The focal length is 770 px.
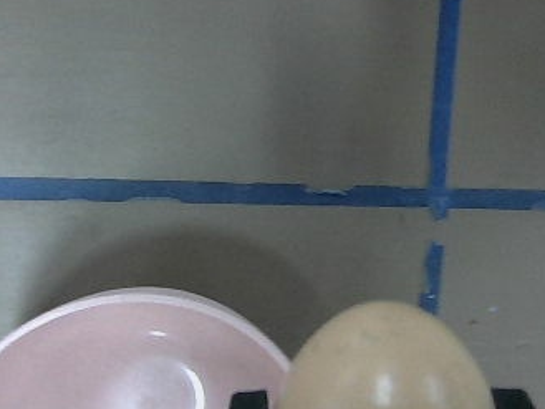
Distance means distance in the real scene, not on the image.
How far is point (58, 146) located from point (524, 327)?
0.774 feet

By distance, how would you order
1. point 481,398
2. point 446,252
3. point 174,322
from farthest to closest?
1. point 446,252
2. point 174,322
3. point 481,398

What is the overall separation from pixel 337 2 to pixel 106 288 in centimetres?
16.6

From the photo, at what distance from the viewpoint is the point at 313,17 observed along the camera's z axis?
33.9 centimetres

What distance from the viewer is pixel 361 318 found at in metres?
0.15

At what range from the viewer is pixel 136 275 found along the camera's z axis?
355 mm

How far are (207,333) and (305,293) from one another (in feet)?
0.17

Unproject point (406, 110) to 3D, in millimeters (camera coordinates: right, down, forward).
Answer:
(62, -44, 351)

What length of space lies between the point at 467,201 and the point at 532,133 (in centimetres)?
4.4

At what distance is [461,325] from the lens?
37.2cm

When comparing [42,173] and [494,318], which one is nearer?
[42,173]

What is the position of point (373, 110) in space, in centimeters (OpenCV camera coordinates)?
(4.6, -4.3, 34.9)

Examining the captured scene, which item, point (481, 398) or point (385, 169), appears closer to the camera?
point (481, 398)

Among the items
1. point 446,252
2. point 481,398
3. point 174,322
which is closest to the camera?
point 481,398

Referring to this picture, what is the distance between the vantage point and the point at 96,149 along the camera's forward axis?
0.34 meters

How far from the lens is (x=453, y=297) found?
1.211 ft

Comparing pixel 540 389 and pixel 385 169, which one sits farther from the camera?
pixel 540 389

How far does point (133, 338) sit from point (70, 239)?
52 millimetres

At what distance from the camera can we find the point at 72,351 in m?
0.34

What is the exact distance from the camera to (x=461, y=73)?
34.9 centimetres

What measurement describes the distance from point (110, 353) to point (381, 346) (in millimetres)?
228

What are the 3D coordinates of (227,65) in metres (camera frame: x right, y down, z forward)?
(-0.020, -0.062, 0.341)

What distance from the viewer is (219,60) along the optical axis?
340 millimetres
